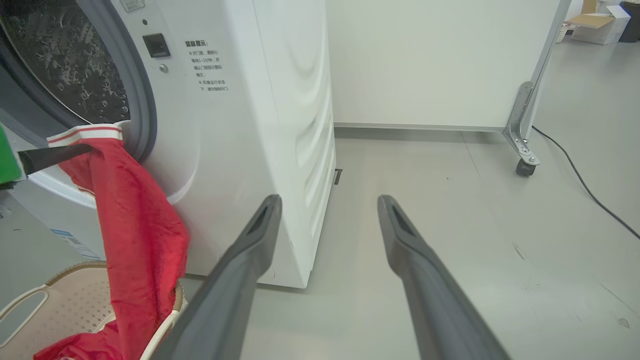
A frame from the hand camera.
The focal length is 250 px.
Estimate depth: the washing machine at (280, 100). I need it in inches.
Its depth is about 12.2 in.
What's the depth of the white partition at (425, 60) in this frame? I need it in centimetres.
It's about 70.6 cm away.
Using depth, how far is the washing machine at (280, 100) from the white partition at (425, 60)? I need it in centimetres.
Close to 60.9 cm.
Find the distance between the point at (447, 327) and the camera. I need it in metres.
Its depth is about 0.058 m.
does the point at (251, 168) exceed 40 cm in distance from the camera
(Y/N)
N
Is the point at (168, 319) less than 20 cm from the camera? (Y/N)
N
